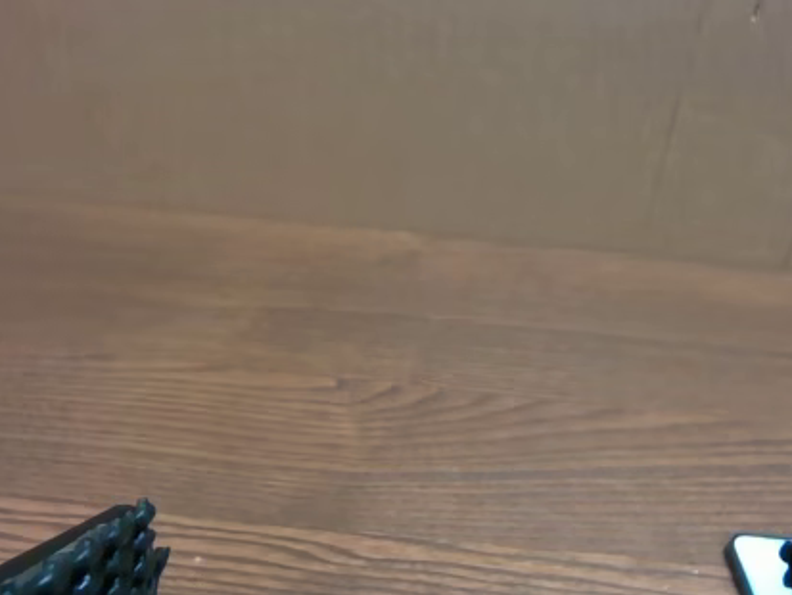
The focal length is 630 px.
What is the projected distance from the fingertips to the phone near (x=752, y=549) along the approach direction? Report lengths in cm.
Approximately 15.4 centimetres.
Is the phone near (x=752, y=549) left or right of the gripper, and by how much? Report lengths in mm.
148 millimetres right.
